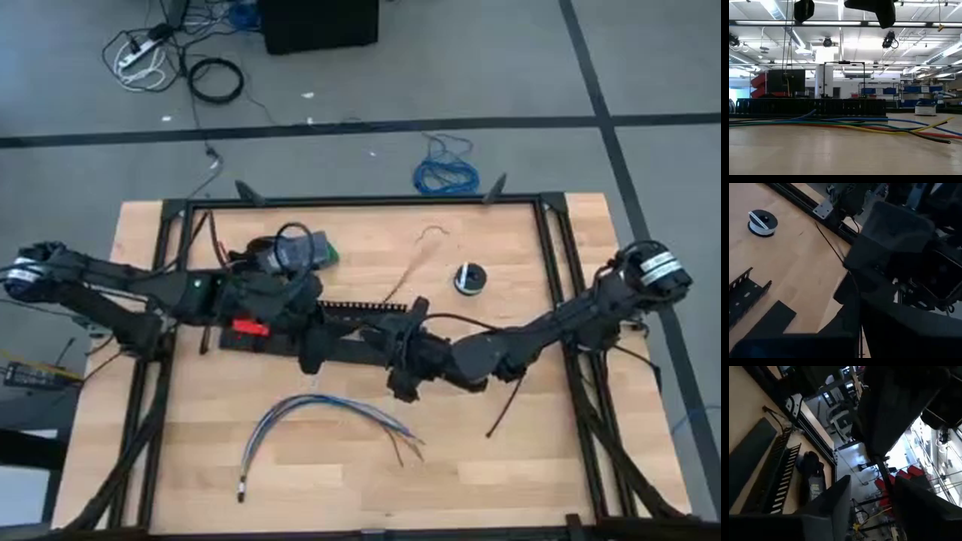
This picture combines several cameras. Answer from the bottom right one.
So how far away from us is the surface at (813, 430) in this picture? (Unit: m) Digits only. 0.629
i need the depth for the surface at (785, 378)
(Unit: m) Digits only. 0.465
Please compute the straight-line distance between the surface at (813, 430) and the surface at (785, 410). (Unit: m) Digits only. 0.151
